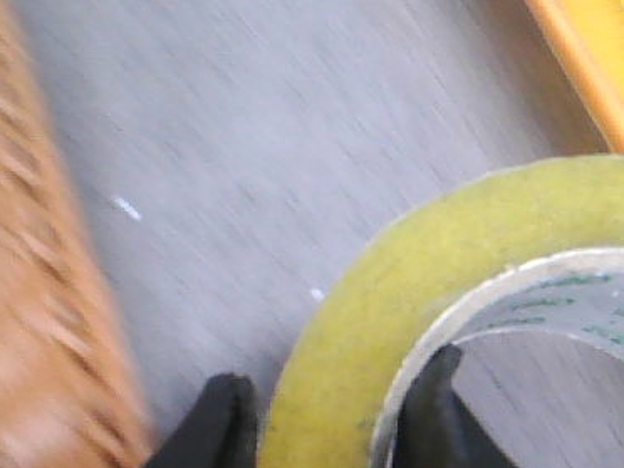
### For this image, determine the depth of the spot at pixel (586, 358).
The camera is 11.0 inches from the spot at pixel (586, 358).

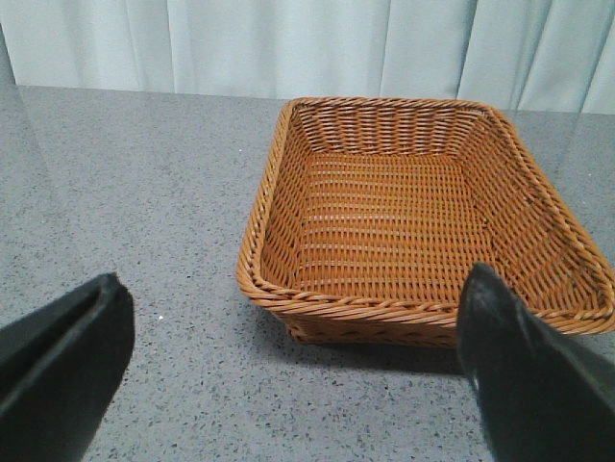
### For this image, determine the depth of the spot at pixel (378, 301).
The camera is 11.0 inches from the spot at pixel (378, 301).

